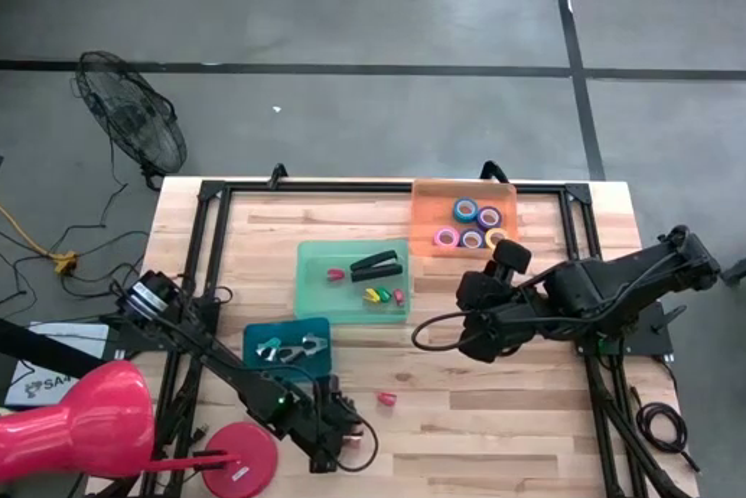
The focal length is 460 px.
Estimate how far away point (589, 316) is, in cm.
54.7
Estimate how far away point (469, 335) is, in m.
0.694
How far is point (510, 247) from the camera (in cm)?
70.0
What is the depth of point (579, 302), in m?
0.546
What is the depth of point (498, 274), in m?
0.710
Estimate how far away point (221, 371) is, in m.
0.689
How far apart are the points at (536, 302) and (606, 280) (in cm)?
8.7
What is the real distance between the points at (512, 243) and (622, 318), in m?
0.333
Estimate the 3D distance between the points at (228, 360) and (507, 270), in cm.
44.7
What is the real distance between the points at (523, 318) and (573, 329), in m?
0.061
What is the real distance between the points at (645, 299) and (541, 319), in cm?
32.9
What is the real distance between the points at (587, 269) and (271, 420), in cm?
53.2
